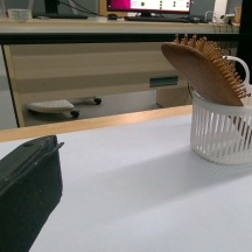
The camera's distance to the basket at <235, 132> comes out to 328 millimeters.
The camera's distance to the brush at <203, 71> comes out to 279 millimeters.
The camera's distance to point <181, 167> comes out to 356 millimeters.
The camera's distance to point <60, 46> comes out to 1370 millimeters.
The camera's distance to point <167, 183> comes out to 323 millimeters.
